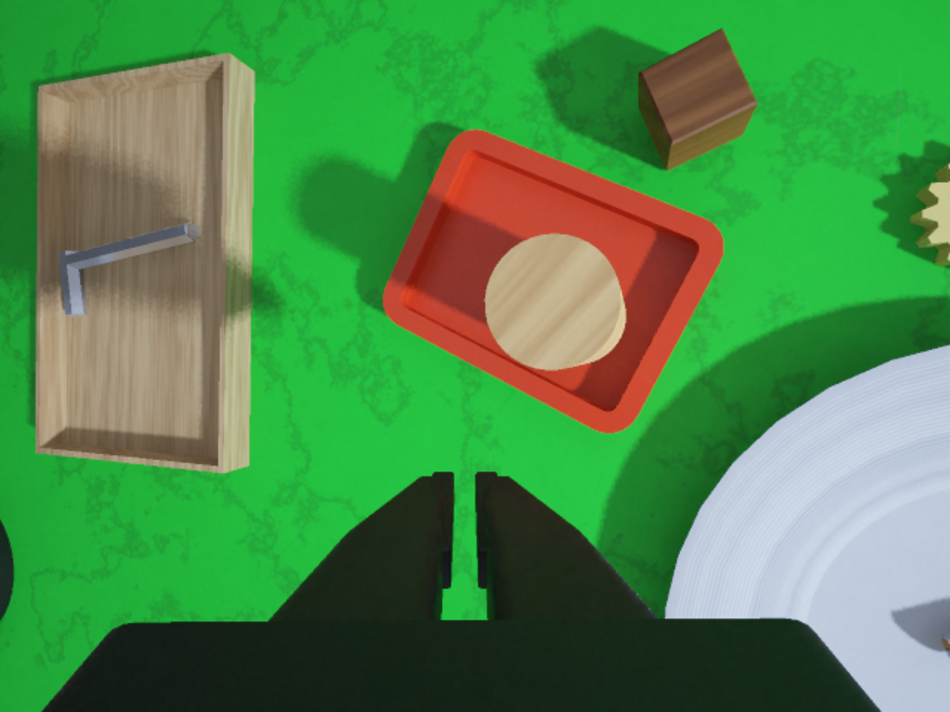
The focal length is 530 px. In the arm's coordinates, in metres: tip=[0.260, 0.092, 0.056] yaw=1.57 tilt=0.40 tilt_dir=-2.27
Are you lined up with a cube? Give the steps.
Cube: at (695, 100)
Spot straight below the gripper: (525, 440)
Offset right in the image ~ 0.062 m
Offset up in the image ~ 0.118 m
Image right, in the arm's axes = (cos(yaw), sin(yaw)) = (cos(1.57), sin(1.57)) = (0.001, 1.000)
Image up, in the arm's axes = (-sin(yaw), cos(yaw)) = (-1.000, 0.001)
Move = offset right * image right + offset up * image up = 0.062 * (0.001, 1.000) + 0.118 * (-1.000, 0.001) = (-0.118, 0.062) m
Goal = tip + move = (0.260, 0.092) + (-0.118, 0.062) = (0.142, 0.154) m
Distance to move = sqrt((-0.118)**2 + 0.062**2) = 0.133 m
Lined up (within 0.02 m)? 0.133 >= 0.02, so no
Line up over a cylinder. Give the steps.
Cylinder: at (555, 303)
Spot straight below the gripper: (525, 440)
Offset right in the image ~ 0.023 m
Offset up in the image ~ 0.050 m
Image right, in the arm's axes = (cos(yaw), sin(yaw)) = (cos(1.57), sin(1.57)) = (0.001, 1.000)
Image up, in the arm's axes = (-sin(yaw), cos(yaw)) = (-1.000, 0.001)
Move = offset right * image right + offset up * image up = 0.023 * (0.001, 1.000) + 0.050 * (-1.000, 0.001) = (-0.050, 0.023) m
Goal = tip + move = (0.260, 0.092) + (-0.050, 0.023) = (0.210, 0.115) m
Distance to move = sqrt((-0.050)**2 + 0.023**2) = 0.055 m
Lined up before moving (within 0.02 m)? 0.055 >= 0.02, so no
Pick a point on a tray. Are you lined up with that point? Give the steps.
Tray: at (526, 202)
Spot straight below the gripper: (525, 440)
Offset right in the image ~ 0.001 m
Offset up in the image ~ 0.097 m
Image right, in the arm's axes = (cos(yaw), sin(yaw)) = (cos(1.57), sin(1.57)) = (0.001, 1.000)
Image up, in the arm's axes = (-sin(yaw), cos(yaw)) = (-1.000, 0.001)
Move = offset right * image right + offset up * image up = 0.001 * (0.001, 1.000) + 0.097 * (-1.000, 0.001) = (-0.097, 0.001) m
Goal = tip + move = (0.260, 0.092) + (-0.097, 0.001) = (0.163, 0.093) m
Distance to move = sqrt((-0.097)**2 + 0.001**2) = 0.097 m
Lined up (within 0.02 m)? 0.097 >= 0.02, so no
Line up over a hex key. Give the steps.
Hex key: at (113, 252)
Spot straight below the gripper: (525, 440)
Offset right in the image ~ -0.208 m
Offset up in the image ~ 0.086 m
Image right, in the arm's axes = (cos(yaw), sin(yaw)) = (cos(1.57), sin(1.57)) = (0.001, 1.000)
Image up, in the arm's axes = (-sin(yaw), cos(yaw)) = (-1.000, 0.001)
Move = offset right * image right + offset up * image up = -0.208 * (0.001, 1.000) + 0.086 * (-1.000, 0.001) = (-0.086, -0.208) m
Goal = tip + move = (0.260, 0.092) + (-0.086, -0.208) = (0.174, -0.116) m
Distance to move = sqrt((-0.086)**2 + (-0.208)**2) = 0.225 m
Lined up before moving (within 0.02 m)? 0.225 >= 0.02, so no
